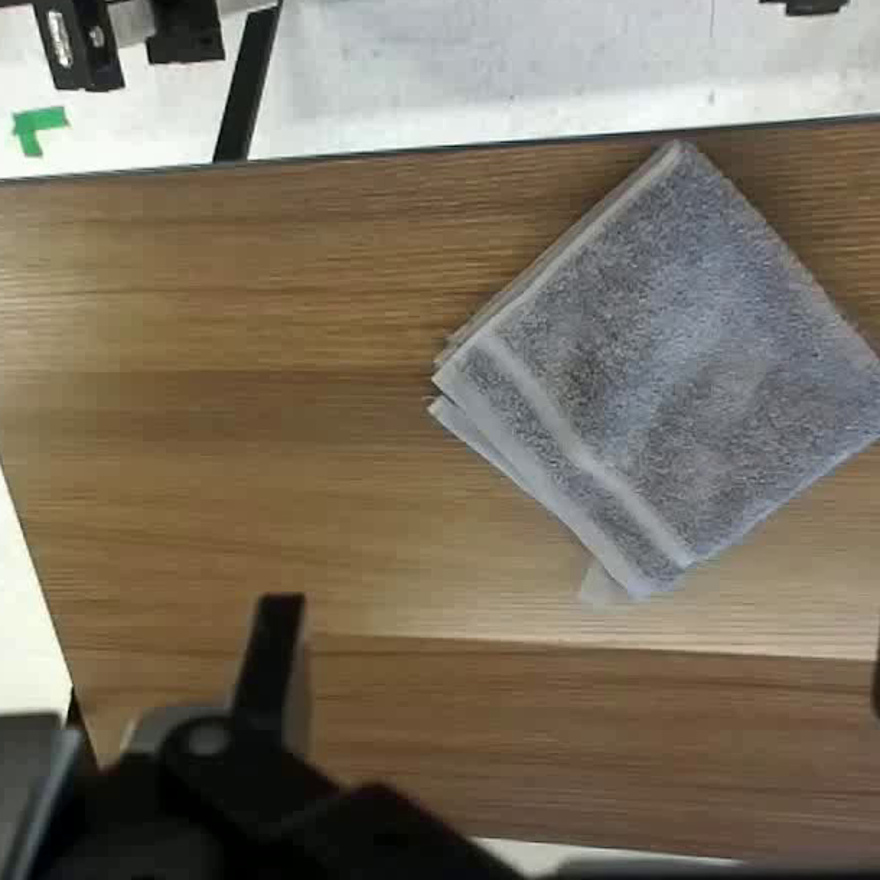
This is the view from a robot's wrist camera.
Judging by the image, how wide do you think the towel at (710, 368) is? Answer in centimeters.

17.3

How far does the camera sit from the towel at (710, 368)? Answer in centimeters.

49.1

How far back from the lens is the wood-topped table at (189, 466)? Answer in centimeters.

62.1

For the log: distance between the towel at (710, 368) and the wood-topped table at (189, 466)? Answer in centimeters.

30.3

